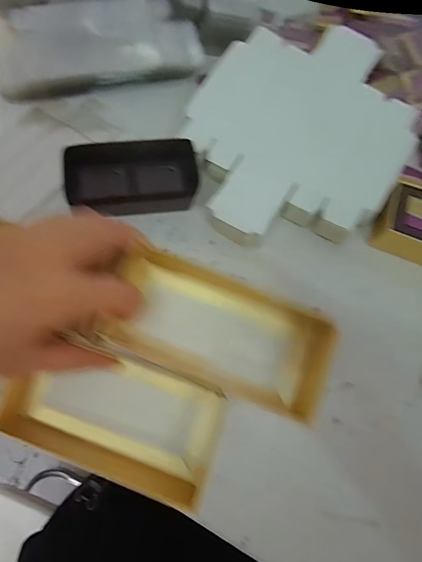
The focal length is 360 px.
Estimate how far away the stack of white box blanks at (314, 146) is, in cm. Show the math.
Edges: (182, 133), (415, 133)
Physical size ~ 22.1 cm
Size in pixels = 415 - 182 = 233 px
Depth = focal length * physical size / size in pixels = 360 * 22.1 / 233 = 34.1 cm
